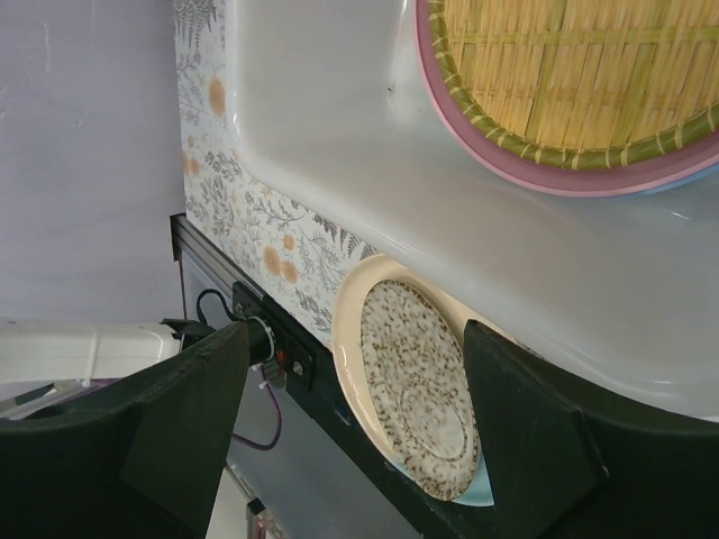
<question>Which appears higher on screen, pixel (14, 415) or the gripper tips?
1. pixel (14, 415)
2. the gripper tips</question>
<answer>2</answer>
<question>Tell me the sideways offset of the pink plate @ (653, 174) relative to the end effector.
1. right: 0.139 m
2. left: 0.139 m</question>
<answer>1</answer>
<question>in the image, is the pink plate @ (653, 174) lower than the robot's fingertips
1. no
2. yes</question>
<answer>1</answer>
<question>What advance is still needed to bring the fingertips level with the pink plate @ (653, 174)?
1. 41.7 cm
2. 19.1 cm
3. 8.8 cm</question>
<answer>3</answer>
